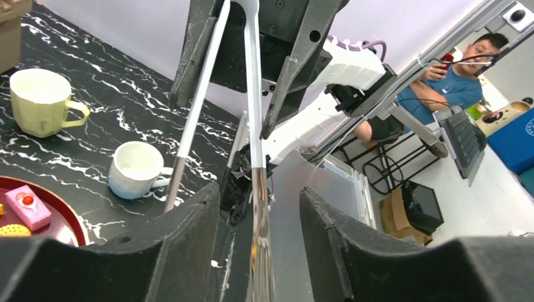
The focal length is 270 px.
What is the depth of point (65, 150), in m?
0.535
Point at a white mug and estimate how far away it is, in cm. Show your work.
Pixel: (136, 170)
Edges: (107, 182), (162, 156)
Size in the image = sqrt((162 - 107)^2 + (182 - 156)^2) = 61 px
Physical size: about 11.1 cm
Depth = focal length * physical size / size in the image = 270 * 11.1 / 61 = 49.1 cm
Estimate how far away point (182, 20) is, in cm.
72.5
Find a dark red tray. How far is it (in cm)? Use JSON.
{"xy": [65, 229], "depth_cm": 45.5}
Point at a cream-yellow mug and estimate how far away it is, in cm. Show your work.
Pixel: (39, 87)
Edges: (37, 68), (57, 132)
Size in the image = sqrt((57 - 37)^2 + (132 - 68)^2) = 67 px
Physical size: about 11.8 cm
Depth = focal length * physical size / size in the image = 270 * 11.8 / 67 = 47.6 cm
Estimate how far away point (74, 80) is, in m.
0.640
